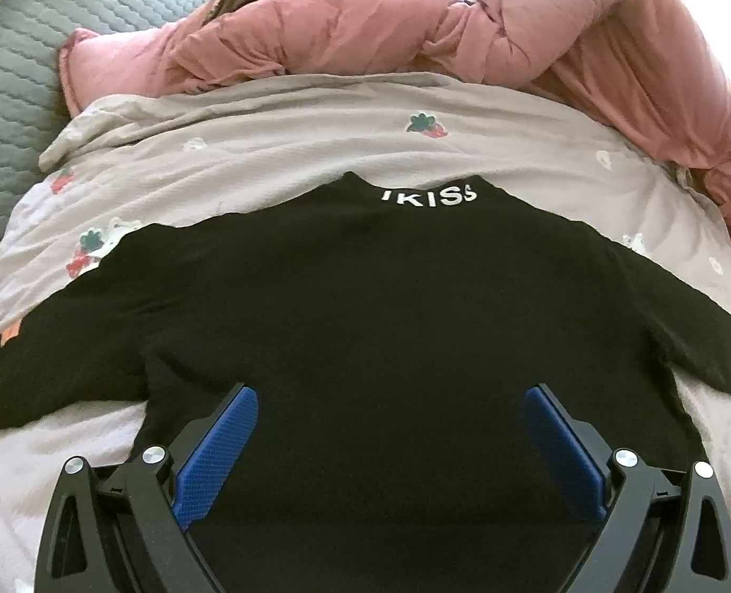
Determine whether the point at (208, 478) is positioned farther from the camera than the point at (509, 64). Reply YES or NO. NO
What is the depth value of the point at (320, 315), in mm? 211 millimeters
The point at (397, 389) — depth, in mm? 183 millimeters
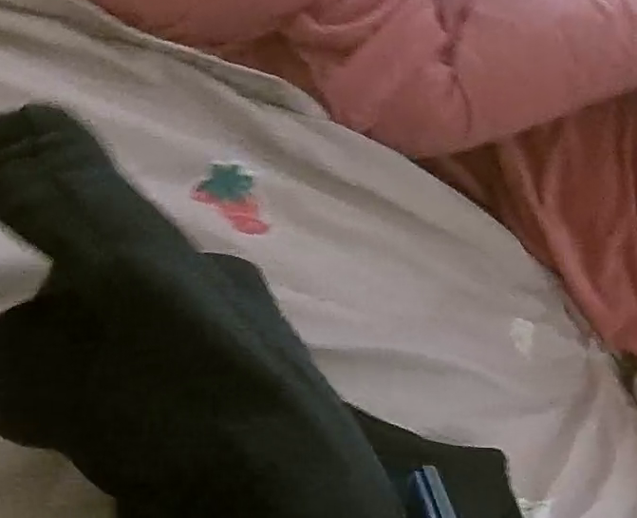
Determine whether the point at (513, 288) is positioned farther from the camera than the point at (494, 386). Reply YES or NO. YES
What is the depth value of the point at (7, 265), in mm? 239 millimeters
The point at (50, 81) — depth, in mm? 343 millimeters
